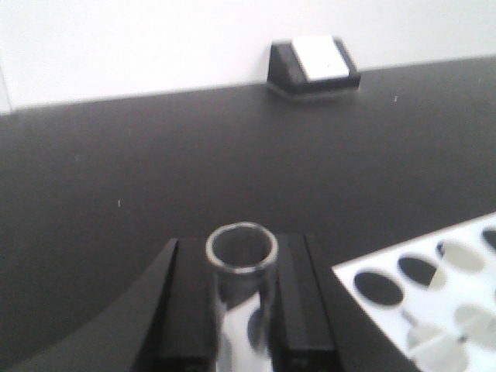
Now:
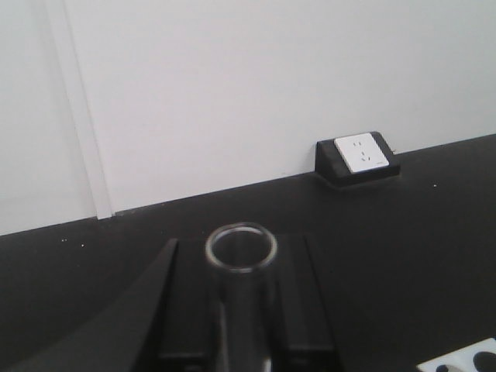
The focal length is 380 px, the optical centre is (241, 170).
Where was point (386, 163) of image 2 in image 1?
[346, 73]
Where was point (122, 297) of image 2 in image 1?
on the gripper
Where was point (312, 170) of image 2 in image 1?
[265, 76]
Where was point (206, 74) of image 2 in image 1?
out of view
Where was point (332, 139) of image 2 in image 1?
[289, 40]
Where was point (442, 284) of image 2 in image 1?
[407, 186]
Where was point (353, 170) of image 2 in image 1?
[309, 79]
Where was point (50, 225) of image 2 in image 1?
out of view
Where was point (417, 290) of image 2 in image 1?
[381, 191]
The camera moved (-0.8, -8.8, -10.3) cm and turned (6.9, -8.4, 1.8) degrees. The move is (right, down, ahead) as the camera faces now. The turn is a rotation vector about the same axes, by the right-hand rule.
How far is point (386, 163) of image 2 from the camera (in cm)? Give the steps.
In image 1: (346, 73)
Lens distortion: small
With the camera's turn undone = (346, 73) rotated by (-6.9, 8.4, -1.8) degrees = (403, 113)
Disparity in y = 113 - 163 = -50 px
Pixels from centre = 113 - 170 = -57 px
Depth = (focal length * move down - pixels from centre * move ahead) / disparity = (380 * (-8.8) - (-57) * (-10.3)) / (-50) = (-3344 - 587.1) / (-50) = -3931.1 / (-50) = 78.6 cm
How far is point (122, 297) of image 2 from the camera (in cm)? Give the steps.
In image 1: it moves with the camera, so can't triangulate
Estimated depth ≈ 8.8 cm
